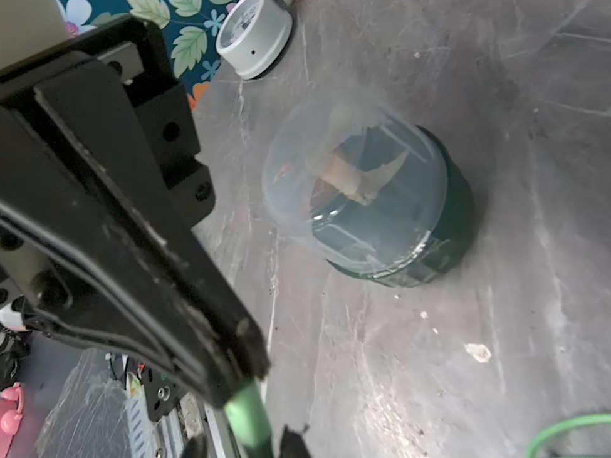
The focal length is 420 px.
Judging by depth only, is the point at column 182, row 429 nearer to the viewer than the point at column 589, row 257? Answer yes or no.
no
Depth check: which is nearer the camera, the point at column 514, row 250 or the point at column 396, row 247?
the point at column 396, row 247
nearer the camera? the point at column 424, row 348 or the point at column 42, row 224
the point at column 42, row 224
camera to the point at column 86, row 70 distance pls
0.103 meters
